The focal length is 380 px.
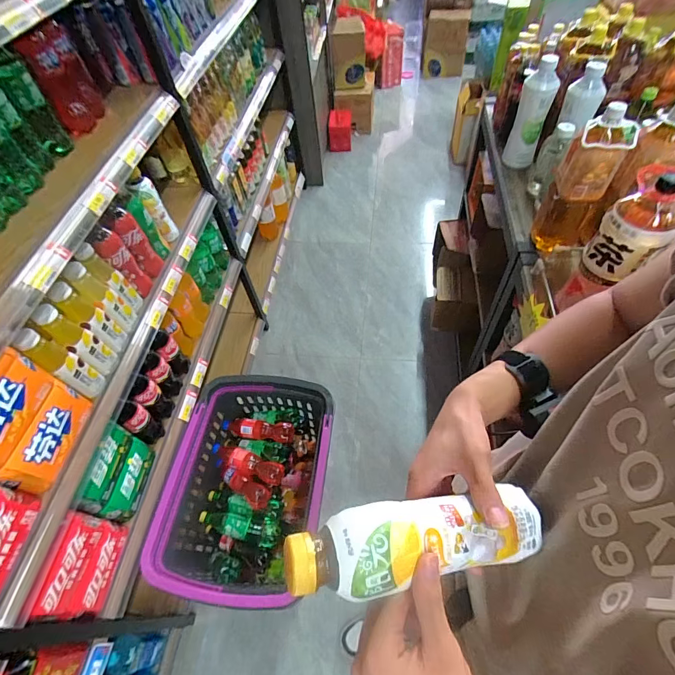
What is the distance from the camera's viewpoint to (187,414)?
1163mm

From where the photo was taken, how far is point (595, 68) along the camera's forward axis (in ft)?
3.204

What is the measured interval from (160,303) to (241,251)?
2.063 feet

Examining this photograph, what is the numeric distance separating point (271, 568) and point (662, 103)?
1.725 metres

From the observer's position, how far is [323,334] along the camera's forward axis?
6.363ft

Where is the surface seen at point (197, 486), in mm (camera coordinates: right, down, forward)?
(-427, 457, 1148)

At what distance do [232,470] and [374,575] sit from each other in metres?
1.029

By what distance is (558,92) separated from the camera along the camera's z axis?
1053 millimetres

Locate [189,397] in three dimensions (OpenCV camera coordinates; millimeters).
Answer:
(-467, 189, 1180)

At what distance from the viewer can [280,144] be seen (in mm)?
2069

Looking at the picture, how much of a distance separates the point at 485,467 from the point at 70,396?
2.534 ft

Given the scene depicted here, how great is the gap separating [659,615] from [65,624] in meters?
0.970

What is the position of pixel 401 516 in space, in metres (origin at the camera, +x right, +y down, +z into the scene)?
(0.051, 0.144, 0.300)

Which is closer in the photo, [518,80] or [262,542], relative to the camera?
[262,542]

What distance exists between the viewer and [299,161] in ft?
7.966

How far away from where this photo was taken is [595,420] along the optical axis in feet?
0.995

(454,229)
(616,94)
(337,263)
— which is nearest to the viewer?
(616,94)

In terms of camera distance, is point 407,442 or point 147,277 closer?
point 147,277

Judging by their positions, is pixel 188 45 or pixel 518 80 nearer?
pixel 188 45

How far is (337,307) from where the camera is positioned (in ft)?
6.753

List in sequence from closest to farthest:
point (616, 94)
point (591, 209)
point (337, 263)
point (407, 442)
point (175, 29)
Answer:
point (591, 209) < point (175, 29) < point (616, 94) < point (407, 442) < point (337, 263)

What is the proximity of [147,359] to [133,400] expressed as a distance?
112 mm

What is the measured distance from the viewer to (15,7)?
1.790 feet
